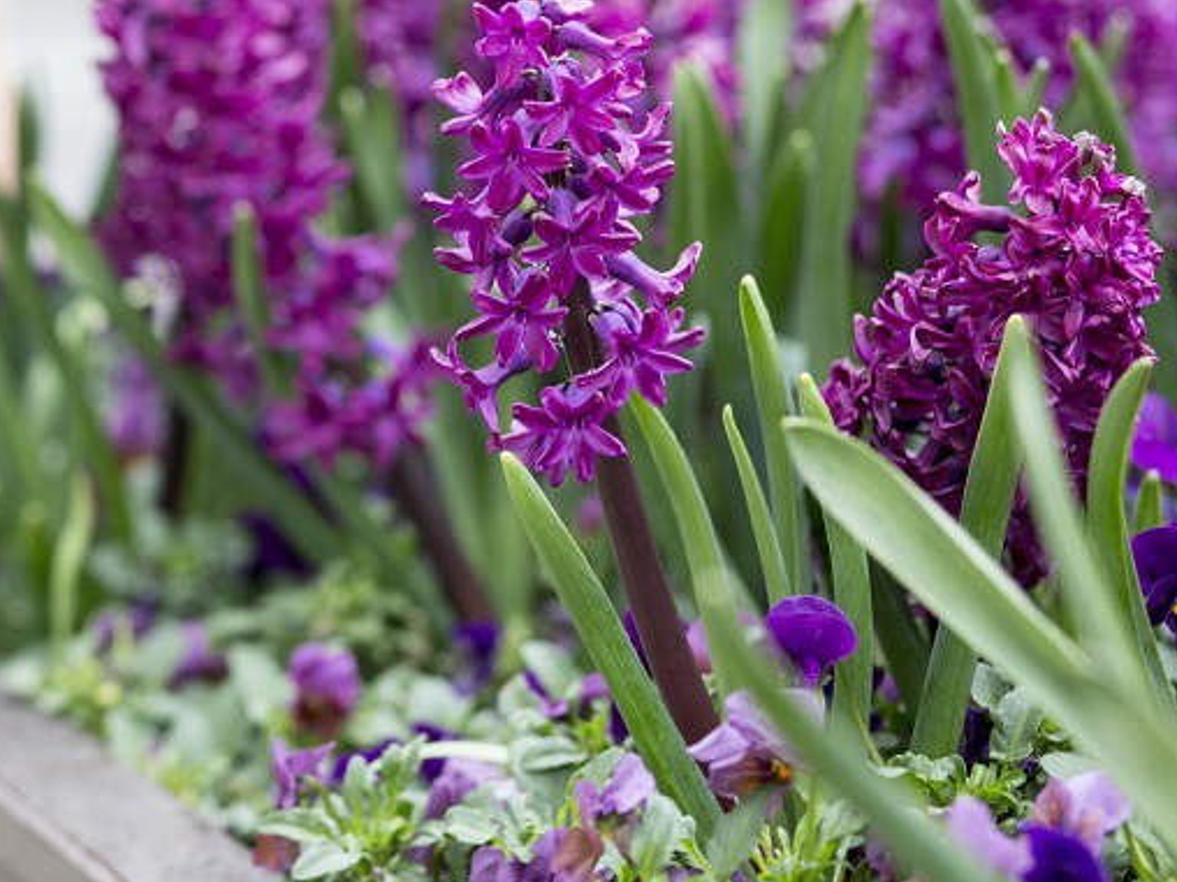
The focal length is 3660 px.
Input: How far does the green stem seen at [642, 561] sit from the hyacinth flower spike seen at [573, 258]? Tell me briefly.
Output: Best guess: 0.11m.
Input: How far does the point at [205, 61] sit from the point at [401, 1]? Tell me briefly.
Output: Best guess: 0.25m.
Input: How far does the purple flower cluster seen at [239, 119] sit from the point at [200, 186]? Tell me briefly.
Output: Best guess: 0.03m.
